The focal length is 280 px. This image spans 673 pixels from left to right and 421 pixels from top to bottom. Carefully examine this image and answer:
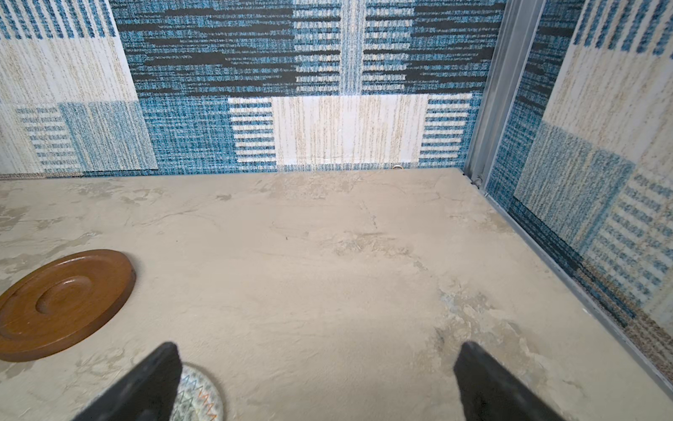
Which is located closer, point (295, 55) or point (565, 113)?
point (565, 113)

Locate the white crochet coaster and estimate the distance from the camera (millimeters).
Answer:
[199, 406], 190 millimeters

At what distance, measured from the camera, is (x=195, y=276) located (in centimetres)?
28.2

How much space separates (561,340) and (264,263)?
26.8 cm

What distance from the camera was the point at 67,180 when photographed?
42.8cm

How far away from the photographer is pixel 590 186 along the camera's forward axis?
333mm

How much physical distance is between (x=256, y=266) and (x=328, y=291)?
81mm

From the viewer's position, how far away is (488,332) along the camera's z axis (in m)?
0.249

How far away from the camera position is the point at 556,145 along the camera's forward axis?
0.373m

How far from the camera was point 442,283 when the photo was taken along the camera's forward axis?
0.289m

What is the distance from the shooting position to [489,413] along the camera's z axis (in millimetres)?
85

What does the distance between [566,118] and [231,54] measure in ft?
1.480

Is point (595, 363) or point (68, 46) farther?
point (68, 46)

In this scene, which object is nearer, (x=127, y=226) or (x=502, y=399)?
(x=502, y=399)

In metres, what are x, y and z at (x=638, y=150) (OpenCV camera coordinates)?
(0.282, -0.054, 0.284)

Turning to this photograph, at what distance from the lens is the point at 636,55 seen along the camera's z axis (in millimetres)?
280

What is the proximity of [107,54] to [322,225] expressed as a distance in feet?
1.308

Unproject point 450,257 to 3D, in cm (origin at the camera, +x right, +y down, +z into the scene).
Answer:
(12.2, 4.7, 31.8)
